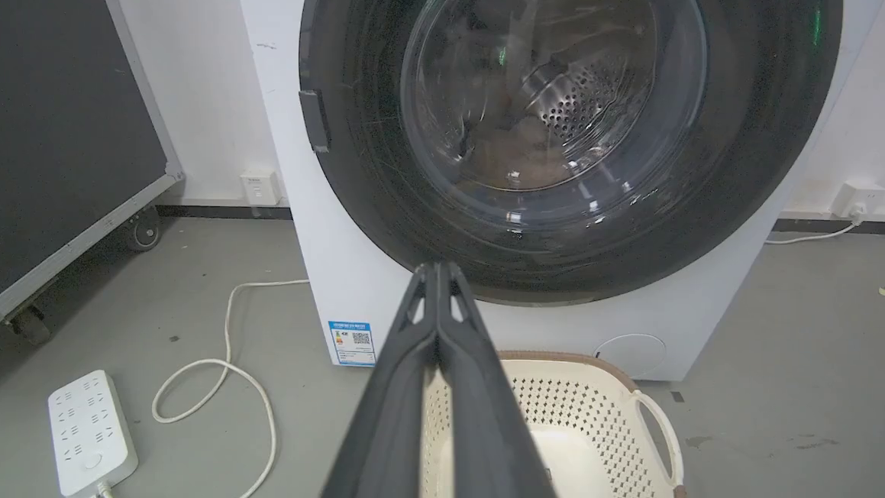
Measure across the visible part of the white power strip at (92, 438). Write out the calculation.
Real size ≈ 11.3 cm
Edge pixels: (54, 450), (127, 428)
Apparent size = √((127 − 54)² + (450 − 428)²) = 76 px
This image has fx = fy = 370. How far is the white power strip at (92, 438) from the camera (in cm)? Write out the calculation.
Depth = focal length × real size ÷ apparent size = 370 × 11.3 ÷ 76 = 55.0 cm
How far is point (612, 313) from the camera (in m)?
0.547
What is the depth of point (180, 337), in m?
0.777
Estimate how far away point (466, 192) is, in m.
0.482
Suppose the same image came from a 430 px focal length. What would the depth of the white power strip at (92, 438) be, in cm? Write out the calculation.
Depth = focal length × real size ÷ apparent size = 430 × 11.3 ÷ 76 = 63.9 cm
